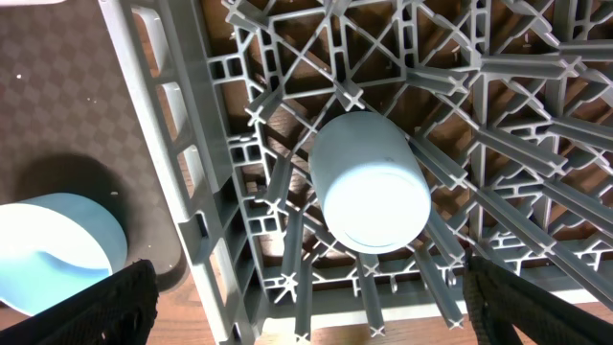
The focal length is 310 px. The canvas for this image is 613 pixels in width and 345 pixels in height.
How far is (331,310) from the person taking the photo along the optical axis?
29.7 centimetres

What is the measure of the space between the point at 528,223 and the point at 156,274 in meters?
0.324

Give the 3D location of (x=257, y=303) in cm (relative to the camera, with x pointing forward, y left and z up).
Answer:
(27.9, 4.2, -11.9)

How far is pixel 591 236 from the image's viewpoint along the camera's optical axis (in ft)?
0.894

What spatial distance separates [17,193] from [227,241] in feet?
0.691

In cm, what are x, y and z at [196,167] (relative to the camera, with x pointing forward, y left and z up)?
(20.7, 7.1, 0.3)

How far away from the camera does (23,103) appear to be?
256 millimetres

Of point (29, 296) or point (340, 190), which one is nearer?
point (340, 190)

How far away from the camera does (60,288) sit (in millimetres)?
310

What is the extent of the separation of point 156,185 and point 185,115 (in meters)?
0.112

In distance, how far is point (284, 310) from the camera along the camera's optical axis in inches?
11.90

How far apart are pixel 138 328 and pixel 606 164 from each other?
320 mm

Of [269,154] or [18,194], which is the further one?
[18,194]

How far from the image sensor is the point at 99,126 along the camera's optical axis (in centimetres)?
26.1

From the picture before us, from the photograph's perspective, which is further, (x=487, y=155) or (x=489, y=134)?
(x=487, y=155)

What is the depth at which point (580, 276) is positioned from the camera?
0.224 meters

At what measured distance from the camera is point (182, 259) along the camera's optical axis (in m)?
0.302

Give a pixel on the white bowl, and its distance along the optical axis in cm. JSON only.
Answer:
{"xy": [57, 243], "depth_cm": 30.3}
